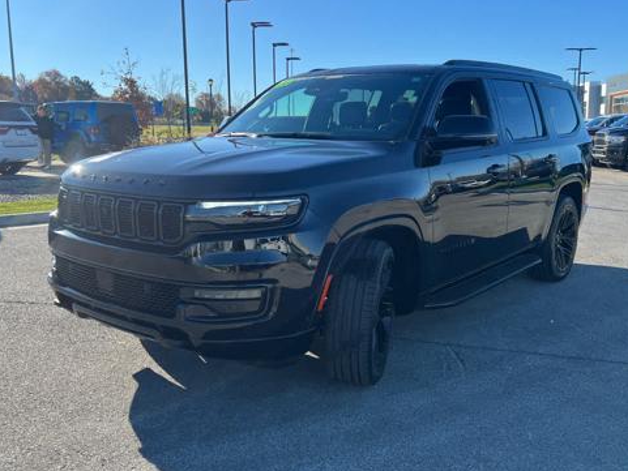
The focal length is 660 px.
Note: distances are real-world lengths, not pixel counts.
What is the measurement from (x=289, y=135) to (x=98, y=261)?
63.1 inches

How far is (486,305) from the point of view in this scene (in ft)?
18.5

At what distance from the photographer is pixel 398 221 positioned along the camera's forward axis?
3.78 metres

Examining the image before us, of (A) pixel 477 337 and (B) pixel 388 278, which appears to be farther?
(A) pixel 477 337

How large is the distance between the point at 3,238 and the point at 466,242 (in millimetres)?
6187

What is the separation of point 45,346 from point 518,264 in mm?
3752

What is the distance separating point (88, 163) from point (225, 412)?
1.64 metres

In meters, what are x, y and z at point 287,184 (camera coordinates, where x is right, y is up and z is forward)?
(-0.13, 0.24, 3.16)

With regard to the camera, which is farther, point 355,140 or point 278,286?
point 355,140

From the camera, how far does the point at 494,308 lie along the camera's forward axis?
18.3 ft

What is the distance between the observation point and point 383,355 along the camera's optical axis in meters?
3.91

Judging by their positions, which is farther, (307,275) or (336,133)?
(336,133)

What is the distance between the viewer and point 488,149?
4.79 meters

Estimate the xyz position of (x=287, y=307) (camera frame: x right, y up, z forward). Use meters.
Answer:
(-0.13, -0.35, 3.17)

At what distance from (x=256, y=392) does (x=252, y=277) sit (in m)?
1.02

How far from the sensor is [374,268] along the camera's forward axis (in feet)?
11.7

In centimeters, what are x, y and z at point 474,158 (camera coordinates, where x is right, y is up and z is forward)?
(111, 53, 455)

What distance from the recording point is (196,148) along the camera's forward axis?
157 inches

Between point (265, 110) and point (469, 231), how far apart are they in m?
1.78

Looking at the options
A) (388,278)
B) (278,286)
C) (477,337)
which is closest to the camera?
(278,286)

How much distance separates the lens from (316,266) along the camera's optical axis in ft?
10.6

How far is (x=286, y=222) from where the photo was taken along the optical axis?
10.3ft

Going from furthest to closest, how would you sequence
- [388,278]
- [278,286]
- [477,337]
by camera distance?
[477,337] → [388,278] → [278,286]
